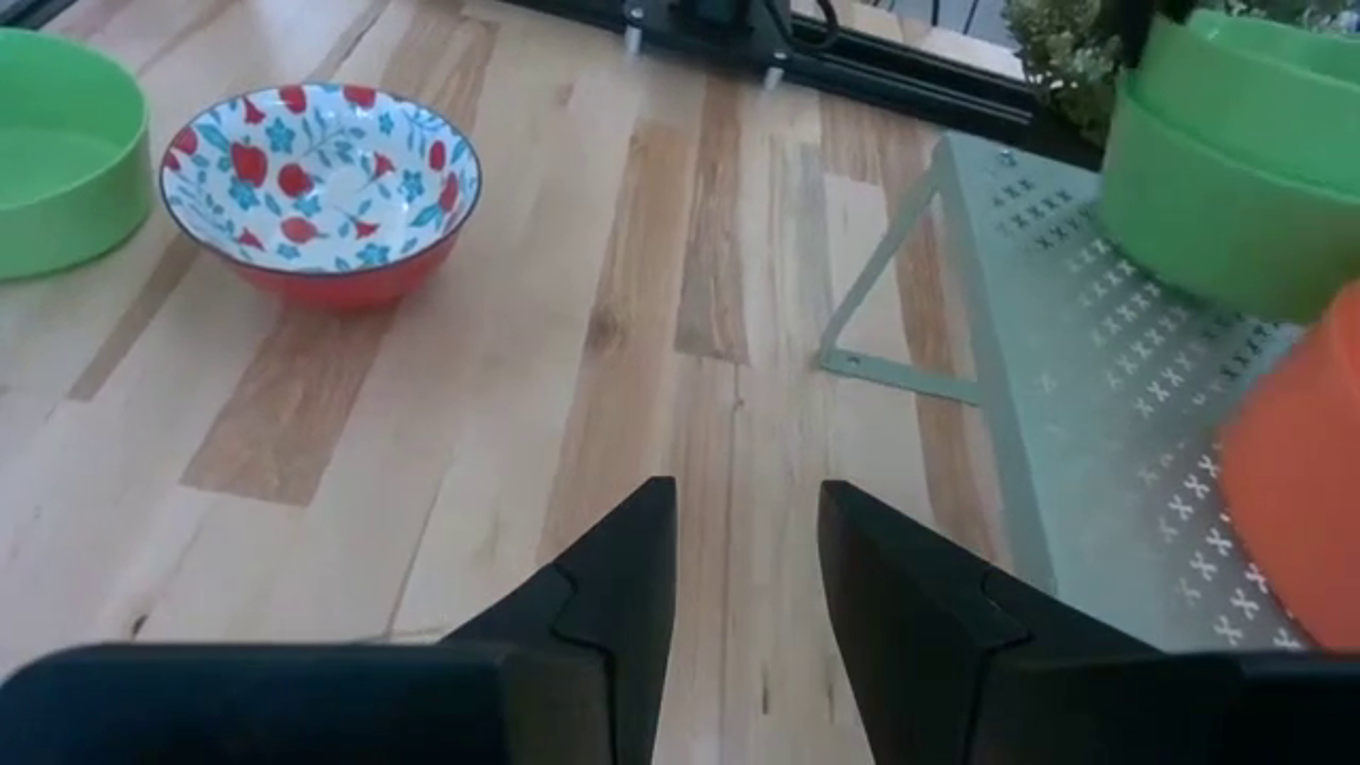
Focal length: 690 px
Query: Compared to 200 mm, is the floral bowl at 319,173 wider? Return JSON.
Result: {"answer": false}
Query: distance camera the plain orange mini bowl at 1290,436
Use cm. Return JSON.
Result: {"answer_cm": 16}
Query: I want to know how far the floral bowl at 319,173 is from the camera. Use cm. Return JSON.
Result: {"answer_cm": 33}
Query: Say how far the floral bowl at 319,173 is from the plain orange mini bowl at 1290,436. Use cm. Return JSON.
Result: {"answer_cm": 37}
